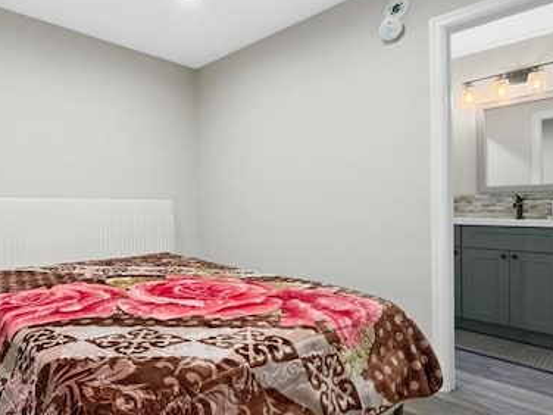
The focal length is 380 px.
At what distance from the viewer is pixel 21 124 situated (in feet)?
8.41

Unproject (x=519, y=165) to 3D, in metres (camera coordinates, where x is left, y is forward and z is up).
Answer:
(-2.09, 3.91, 0.37)

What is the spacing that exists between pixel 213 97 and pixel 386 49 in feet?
5.71

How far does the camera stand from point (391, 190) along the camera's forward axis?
2631mm

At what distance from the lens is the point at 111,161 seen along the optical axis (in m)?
3.16

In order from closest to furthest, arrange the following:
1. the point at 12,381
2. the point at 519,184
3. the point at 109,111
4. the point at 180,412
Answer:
the point at 180,412 → the point at 12,381 → the point at 109,111 → the point at 519,184

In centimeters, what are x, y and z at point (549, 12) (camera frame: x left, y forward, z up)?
(-203, 343, 149)

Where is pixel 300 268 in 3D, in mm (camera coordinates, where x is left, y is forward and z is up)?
(-158, 3104, -482)

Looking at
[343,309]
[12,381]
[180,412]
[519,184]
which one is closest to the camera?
[180,412]

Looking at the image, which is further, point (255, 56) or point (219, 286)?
point (255, 56)

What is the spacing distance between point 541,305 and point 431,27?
2194 mm

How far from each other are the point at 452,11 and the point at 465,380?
2177 millimetres

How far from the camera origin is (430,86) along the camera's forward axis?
2.48 metres

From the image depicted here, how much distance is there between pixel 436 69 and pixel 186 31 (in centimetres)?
189

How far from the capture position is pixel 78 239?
2.77 m

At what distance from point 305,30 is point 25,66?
2149mm

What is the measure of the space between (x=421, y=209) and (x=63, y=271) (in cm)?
222

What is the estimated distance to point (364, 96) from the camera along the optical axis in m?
2.76

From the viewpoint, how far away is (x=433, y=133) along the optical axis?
2452mm

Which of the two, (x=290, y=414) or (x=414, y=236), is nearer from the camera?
(x=290, y=414)

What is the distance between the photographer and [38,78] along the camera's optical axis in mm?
2673

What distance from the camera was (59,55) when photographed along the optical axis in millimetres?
2807

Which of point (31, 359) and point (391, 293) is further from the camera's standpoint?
point (391, 293)
